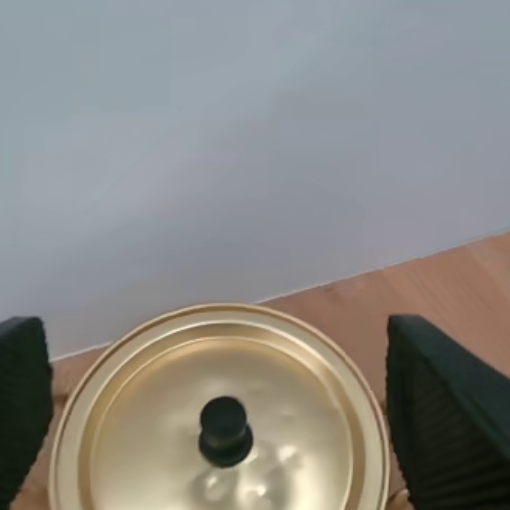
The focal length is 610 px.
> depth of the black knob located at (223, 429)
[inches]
11.3
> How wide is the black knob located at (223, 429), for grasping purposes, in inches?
1.0
